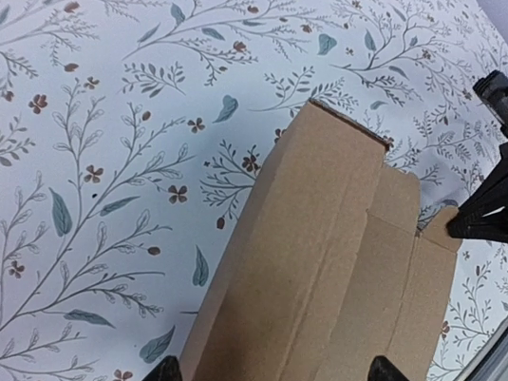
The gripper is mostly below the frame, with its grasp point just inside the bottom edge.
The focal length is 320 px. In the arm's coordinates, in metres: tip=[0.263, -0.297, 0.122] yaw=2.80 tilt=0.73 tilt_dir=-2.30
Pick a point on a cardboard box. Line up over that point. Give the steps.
Cardboard box: at (329, 283)
Spot straight below the gripper: (253, 358)
Error right in the picture ≈ 0.031 m
Error up in the picture ≈ 0.029 m
Picture right, in the arm's axes = (cos(yaw), sin(yaw)) = (cos(2.80), sin(2.80)) = (-0.942, 0.335)
Picture up, in the arm's axes = (-sin(yaw), cos(yaw)) = (-0.335, -0.942)
Move = error right × picture right + error up × picture up = 0.031 × (-0.942, 0.335) + 0.029 × (-0.335, -0.942) = (-0.039, -0.017) m
New position = tip + move = (0.263, -0.297) + (-0.039, -0.017) = (0.224, -0.314) m
Distance to move = √((-0.039)² + (-0.017)²) = 0.043 m
Lined up before moving (within 0.02 m)? 0.043 ≥ 0.02, so no
